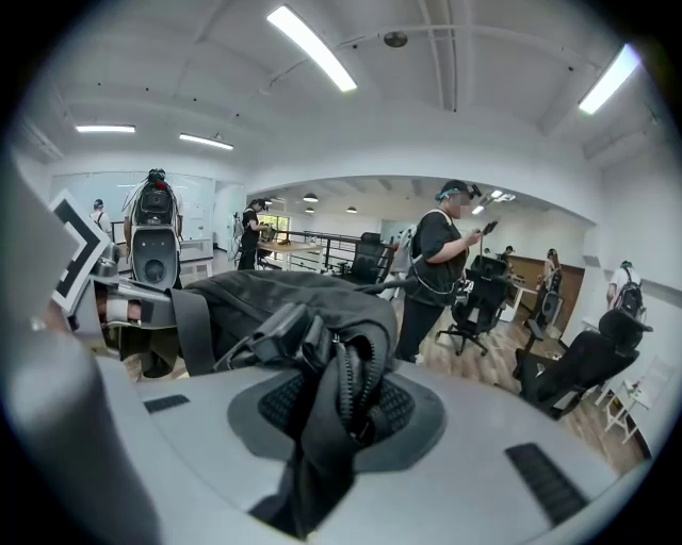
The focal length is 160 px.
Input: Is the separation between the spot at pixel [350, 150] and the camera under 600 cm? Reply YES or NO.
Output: YES
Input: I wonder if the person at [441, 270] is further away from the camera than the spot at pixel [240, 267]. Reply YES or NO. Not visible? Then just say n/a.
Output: NO
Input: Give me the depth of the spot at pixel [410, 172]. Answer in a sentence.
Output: That's 223 cm.
